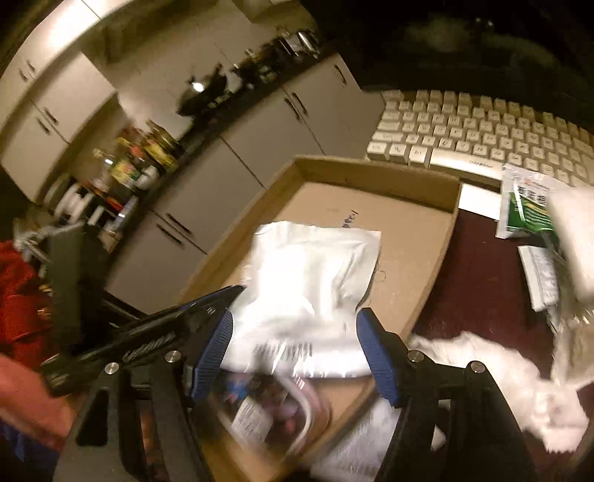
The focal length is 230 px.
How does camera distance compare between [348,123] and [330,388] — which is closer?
[330,388]

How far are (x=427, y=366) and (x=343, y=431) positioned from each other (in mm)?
89

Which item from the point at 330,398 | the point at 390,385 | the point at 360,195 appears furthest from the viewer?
the point at 360,195

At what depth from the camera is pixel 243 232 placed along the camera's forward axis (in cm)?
26.2

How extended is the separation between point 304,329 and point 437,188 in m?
0.149

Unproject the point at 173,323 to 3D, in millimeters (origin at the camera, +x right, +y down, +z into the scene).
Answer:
(-87, 53, 144)

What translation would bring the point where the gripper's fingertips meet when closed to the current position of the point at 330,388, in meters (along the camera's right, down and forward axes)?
(0.022, 0.054, 0.000)

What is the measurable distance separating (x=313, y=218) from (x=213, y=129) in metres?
0.726

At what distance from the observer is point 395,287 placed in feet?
0.509

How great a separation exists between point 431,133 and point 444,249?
147 millimetres

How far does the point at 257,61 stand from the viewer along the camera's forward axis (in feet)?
2.945

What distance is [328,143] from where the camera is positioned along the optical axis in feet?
3.421

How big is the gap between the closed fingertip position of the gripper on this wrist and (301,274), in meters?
0.046

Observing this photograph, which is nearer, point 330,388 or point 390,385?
point 390,385

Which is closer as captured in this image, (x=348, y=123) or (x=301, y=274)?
(x=301, y=274)

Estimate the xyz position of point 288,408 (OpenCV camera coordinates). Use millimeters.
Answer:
(-3, 95, 115)

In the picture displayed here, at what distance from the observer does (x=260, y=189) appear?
91.0 cm

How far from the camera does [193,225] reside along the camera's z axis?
2.596 feet

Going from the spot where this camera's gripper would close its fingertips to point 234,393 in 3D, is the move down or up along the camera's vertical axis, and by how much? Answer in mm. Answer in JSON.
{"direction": "down", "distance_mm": 56}

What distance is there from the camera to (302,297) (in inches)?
6.34

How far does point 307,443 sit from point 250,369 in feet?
0.207

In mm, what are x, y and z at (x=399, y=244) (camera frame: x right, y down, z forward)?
(85, -5, 172)

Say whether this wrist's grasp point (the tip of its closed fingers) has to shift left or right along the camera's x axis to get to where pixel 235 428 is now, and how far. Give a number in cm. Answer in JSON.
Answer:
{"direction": "left", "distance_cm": 3.6}

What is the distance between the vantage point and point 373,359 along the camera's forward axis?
88mm

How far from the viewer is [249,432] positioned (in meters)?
0.098

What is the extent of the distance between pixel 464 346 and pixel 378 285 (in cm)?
8.2

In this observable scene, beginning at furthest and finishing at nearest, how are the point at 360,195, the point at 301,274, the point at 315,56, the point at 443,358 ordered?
the point at 315,56 > the point at 360,195 > the point at 301,274 > the point at 443,358
